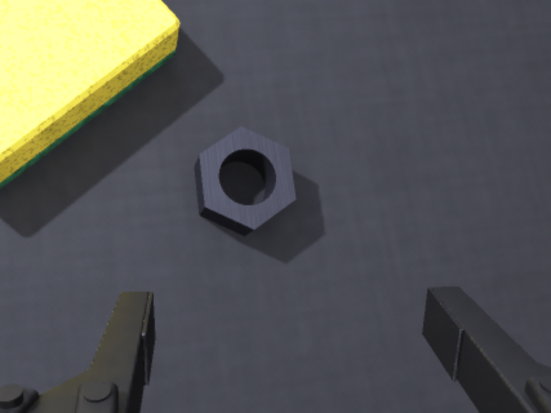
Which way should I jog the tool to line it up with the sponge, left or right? left
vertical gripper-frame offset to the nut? 0.006 m up
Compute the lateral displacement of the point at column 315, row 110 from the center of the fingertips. 0.032 m right
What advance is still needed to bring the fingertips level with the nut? 0.115 m
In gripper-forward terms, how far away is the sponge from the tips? 0.108 m
